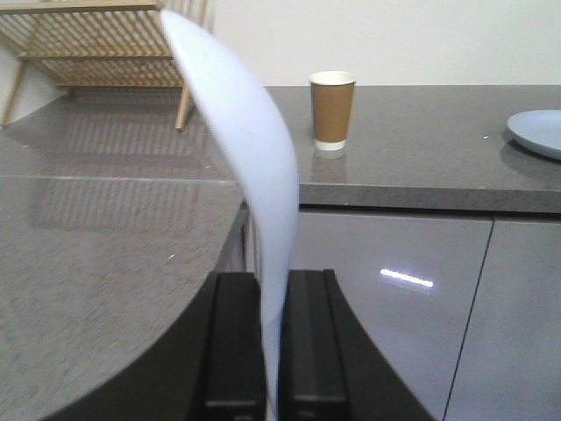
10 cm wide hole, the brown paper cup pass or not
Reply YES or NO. YES
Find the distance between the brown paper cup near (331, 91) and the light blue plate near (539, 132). 42.2 cm
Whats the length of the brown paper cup 14.9 cm
